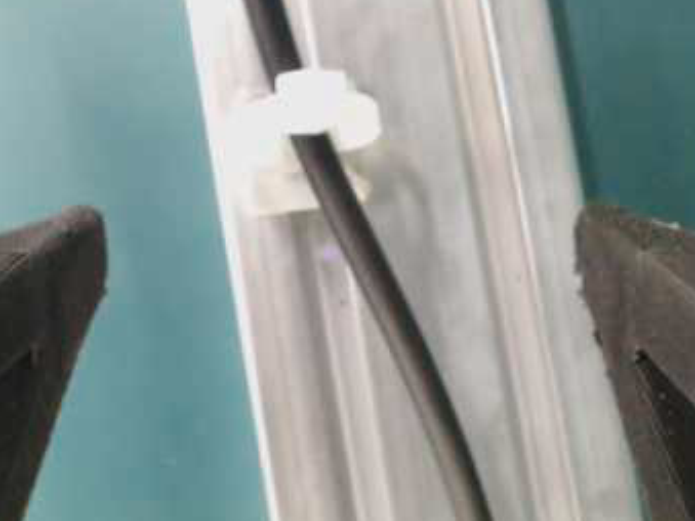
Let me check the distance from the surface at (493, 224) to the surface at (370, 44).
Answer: roughly 3.8 cm
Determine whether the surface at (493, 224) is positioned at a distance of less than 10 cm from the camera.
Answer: no
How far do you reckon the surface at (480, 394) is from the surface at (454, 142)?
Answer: roughly 4.5 cm
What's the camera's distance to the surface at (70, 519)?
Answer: roughly 24.3 cm
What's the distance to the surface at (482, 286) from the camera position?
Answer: roughly 23.5 cm
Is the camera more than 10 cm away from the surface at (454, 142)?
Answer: yes
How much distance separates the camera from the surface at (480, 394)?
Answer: roughly 23.7 cm
